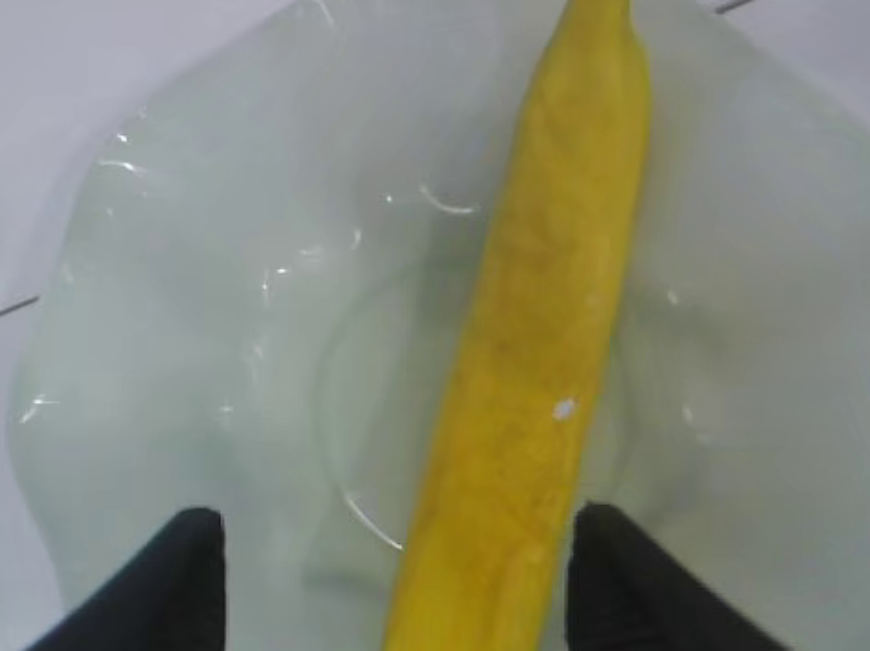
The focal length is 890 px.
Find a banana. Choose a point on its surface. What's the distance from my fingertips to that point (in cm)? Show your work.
Where the fingertips would meet: at (395, 569), depth ≈ 12.0 cm
Banana: at (534, 384), depth ≈ 20.7 cm
Ahead = object depth − fingertip depth = 20.7 − 12.0 = 8.7 cm
Right of the fingertips ≈ 3.4 cm
Down from the fingertips ≈ -2.0 cm
Straight-line distance = √(ahead² + right² + down²) = √(8.7² + 3.4² + (-2.0)²) = 9.6 cm
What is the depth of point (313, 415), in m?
0.25
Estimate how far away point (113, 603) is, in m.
0.09
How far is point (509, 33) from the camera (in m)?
0.26
